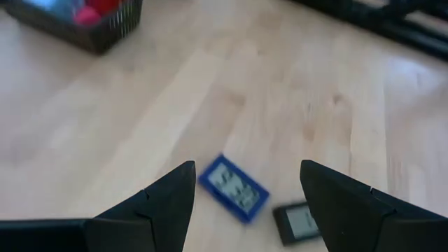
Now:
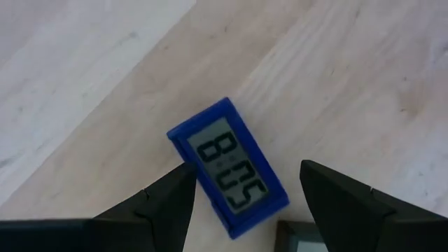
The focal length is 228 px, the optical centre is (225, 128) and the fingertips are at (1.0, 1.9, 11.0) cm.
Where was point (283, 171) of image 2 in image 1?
[265, 180]
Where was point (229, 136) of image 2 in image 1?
[227, 171]
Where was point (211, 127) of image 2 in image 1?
[217, 169]
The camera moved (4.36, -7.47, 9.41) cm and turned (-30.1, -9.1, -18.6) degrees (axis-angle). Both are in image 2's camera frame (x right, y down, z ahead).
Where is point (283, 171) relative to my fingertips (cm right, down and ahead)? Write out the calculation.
In image 1: (265, 180)
Lens distortion: small
Corrected for the turn = (265, 180) rotated by (30.1, 9.1, 18.6) degrees = (305, 76)
Disparity in y = 76 - 171 = -95 px
Pixels from centre = 76 - 128 = -52 px
Depth = (focal length × move down - pixels from centre × move ahead) / disparity = (228 × (-7.47) - (-52) × 9.41) / (-95) = (-1703.16 - (-489.32)) / (-95) = -1213.84 / (-95) = 12.8 cm
Right of the camera = (x - centre x) × depth / focal length = (283 - 225) × 12.8 / 228 = 3.3 cm
Down from the camera = (y - centre y) × depth / focal length = (171 - 128) × 12.8 / 228 = 2.4 cm
Offset = (right, down, depth) - fingertips = (3.3, 2.4, 12.8) - (1.0, 1.9, 11.0) = (2.3, 0.5, 1.8) cm
Between the fingers? maybe
